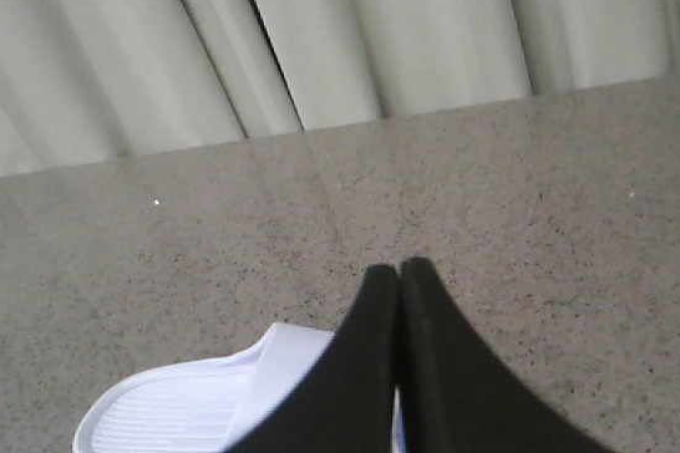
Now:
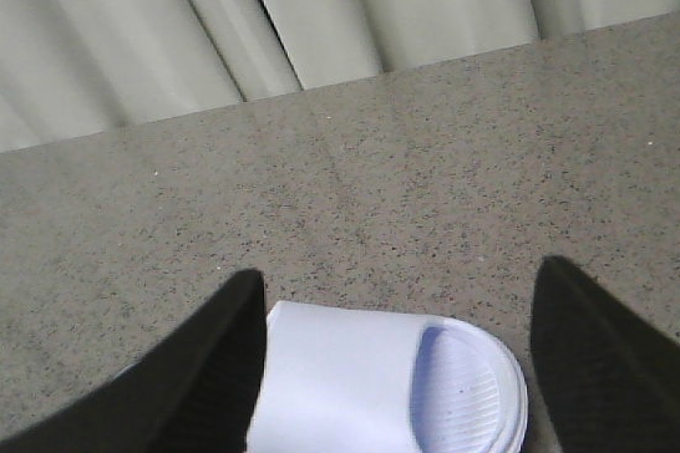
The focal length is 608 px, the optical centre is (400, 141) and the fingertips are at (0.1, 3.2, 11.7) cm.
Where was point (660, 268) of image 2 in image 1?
[637, 309]
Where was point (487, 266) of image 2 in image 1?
[474, 302]
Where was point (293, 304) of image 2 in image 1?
[287, 326]
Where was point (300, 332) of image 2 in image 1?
[294, 351]
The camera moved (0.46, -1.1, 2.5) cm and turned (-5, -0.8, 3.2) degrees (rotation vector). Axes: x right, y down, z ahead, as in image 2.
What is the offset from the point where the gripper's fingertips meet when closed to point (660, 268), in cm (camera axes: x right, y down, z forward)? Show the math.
In image 1: (637, 309)
Lens distortion: small
Corrected for the turn = (637, 309) rotated by (5, 0.8, -3.2) degrees = (650, 240)
Parallax in y = 240 - 268 = -28 px
Pixels from centre = 240 - 141 = 99 px
Depth = (focal length * move down - pixels from centre * move ahead) / parallax = (608 * (-1.1) - 99 * 2.5) / (-28) = (-668.8 - 247.5) / (-28) = -916.3 / (-28) = 32.7 cm
Right of the camera = (x - centre x) * depth / focal length = (660 - 400) * 32.7 / 608 = 14.0 cm
Down from the camera = (y - centre y) * depth / focal length = (268 - 141) * 32.7 / 608 = 6.8 cm
Offset = (right, down, depth) - fingertips = (14.0, 6.8, 32.7) - (0.1, 3.2, 11.7) = (13.9, 3.6, 21.0) cm
Would closing now pinch that exact spot? no
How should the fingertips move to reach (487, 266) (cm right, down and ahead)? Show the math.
In image 1: (474, 302)
Lens distortion: small
Corrected for the turn = (474, 302) rotated by (5, 0.8, -3.2) degrees = (488, 242)
Parallax in y = 242 - 266 = -24 px
Pixels from centre = 242 - 141 = 101 px
Depth = (focal length * move down - pixels from centre * move ahead) / parallax = (608 * (-1.1) - 101 * 2.5) / (-24) = (-668.8 - 252.5) / (-24) = -921.3 / (-24) = 38.4 cm
Right of the camera = (x - centre x) * depth / focal length = (487 - 400) * 38.4 / 608 = 5.5 cm
Down from the camera = (y - centre y) * depth / focal length = (266 - 141) * 38.4 / 608 = 7.9 cm
Offset = (right, down, depth) - fingertips = (5.5, 7.9, 38.4) - (0.1, 3.2, 11.7) = (5.4, 4.7, 26.7) cm
Would closing now pinch that exact spot? no
